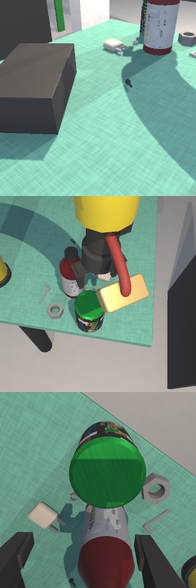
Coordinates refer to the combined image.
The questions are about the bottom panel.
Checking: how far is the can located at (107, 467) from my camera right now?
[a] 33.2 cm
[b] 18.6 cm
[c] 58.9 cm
[b]
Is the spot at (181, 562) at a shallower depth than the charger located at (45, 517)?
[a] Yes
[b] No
[b]
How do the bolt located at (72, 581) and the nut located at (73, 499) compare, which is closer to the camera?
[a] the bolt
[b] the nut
[b]
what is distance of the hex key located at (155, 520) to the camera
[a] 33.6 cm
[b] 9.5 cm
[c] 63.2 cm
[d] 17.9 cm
[a]
